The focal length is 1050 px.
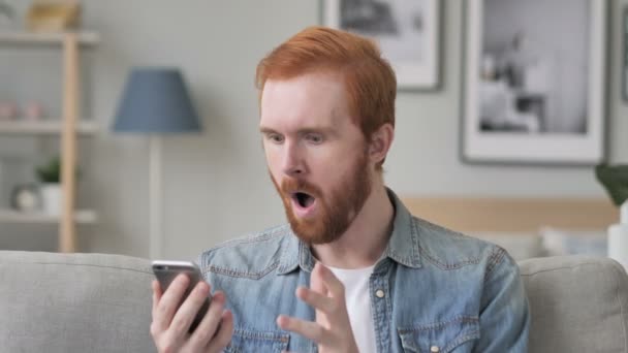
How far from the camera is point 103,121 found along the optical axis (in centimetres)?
486

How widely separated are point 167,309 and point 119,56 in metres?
3.53

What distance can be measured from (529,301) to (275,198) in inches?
123

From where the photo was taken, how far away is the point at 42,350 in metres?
1.73

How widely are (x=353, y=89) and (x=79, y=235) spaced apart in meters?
3.43

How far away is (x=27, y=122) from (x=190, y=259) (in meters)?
0.99

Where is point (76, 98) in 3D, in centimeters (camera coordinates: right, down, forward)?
(-106, -35, 469)

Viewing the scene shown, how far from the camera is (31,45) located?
480 cm

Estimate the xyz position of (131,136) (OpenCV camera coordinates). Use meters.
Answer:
(-0.85, -0.18, 4.87)

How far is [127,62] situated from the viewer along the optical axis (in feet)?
15.9

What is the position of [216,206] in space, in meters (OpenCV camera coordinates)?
(-0.46, 0.14, 4.89)

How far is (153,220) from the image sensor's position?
4762 millimetres

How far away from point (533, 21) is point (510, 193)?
80 cm

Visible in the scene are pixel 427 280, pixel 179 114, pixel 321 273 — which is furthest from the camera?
pixel 179 114

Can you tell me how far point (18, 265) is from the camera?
1.79 metres

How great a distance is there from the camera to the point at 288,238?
1841 millimetres

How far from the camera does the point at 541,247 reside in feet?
13.0

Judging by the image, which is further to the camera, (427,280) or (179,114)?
(179,114)

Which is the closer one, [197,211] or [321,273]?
[321,273]

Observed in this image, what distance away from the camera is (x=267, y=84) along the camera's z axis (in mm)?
1705

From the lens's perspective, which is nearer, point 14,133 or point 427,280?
point 427,280

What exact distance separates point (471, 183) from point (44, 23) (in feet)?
6.81

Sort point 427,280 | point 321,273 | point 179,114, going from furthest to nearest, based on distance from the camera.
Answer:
point 179,114 → point 427,280 → point 321,273
